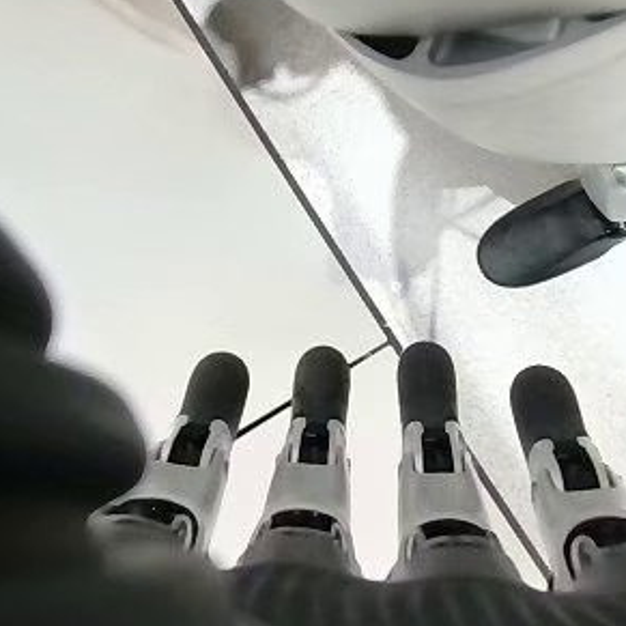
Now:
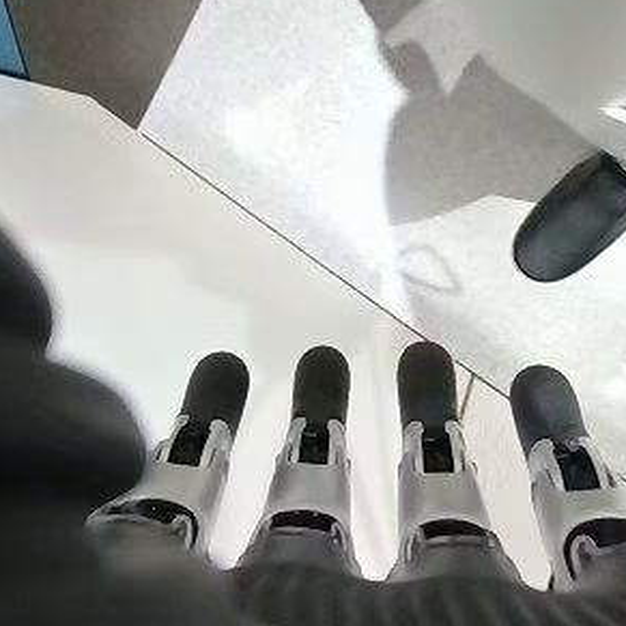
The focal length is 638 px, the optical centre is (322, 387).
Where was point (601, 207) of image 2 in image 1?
[571, 230]
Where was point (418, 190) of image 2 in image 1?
[419, 153]
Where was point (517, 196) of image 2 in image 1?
[506, 194]
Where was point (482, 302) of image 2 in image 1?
[439, 284]
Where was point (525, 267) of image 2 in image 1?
[487, 265]
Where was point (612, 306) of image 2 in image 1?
[552, 332]
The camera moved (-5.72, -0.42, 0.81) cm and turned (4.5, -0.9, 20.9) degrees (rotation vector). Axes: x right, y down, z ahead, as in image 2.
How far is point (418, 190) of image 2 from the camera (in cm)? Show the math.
Match in image 1: (419, 153)
Lens distortion: small
Without the rotation = (419, 153) rotated by (-4.5, 0.9, -20.9) degrees = (348, 187)
Shift in x = 348 − 418 = -70 px
Pixels from centre = 348 − 322 = 26 px
Depth = (focal length × move right − pixels from centre × move ahead) / shift = (638 × (-5.72) − 26 × 0.81) / (-70) = (-3649.36 − 21.06) / (-70) = -3670.42 / (-70) = 52.4 cm
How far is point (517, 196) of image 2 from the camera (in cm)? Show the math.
Match in image 1: (506, 194)
Lens distortion: small
Without the rotation = (506, 194) rotated by (-4.5, 0.9, -20.9) degrees = (442, 193)
Shift in x = 442 − 517 = -75 px
Pixels from centre = 442 − 322 = 120 px
Depth = (focal length × move right − pixels from centre × move ahead) / shift = (638 × (-5.72) − 120 × 0.81) / (-75) = (-3649.36 − 97.2) / (-75) = -3746.56 / (-75) = 50.0 cm
